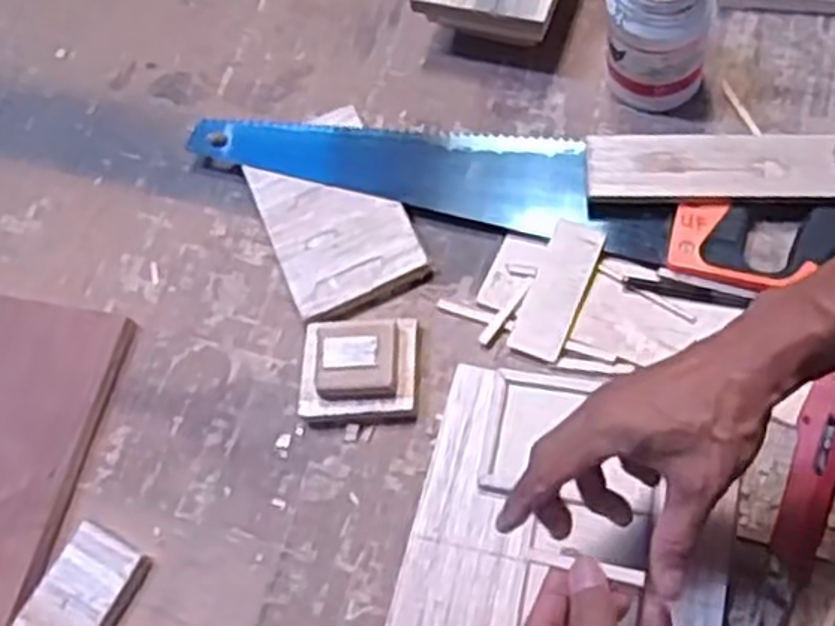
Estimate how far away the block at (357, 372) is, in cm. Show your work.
Edge pixels: (300, 372), (418, 372)
Physical span ≈ 8.3 cm
Span in pixels = 418 - 300 = 118 px
Focal length ≈ 940 px
Distance from the camera = focal length · physical span / span in pixels = 940 · 8.3 / 118 = 66.1 cm
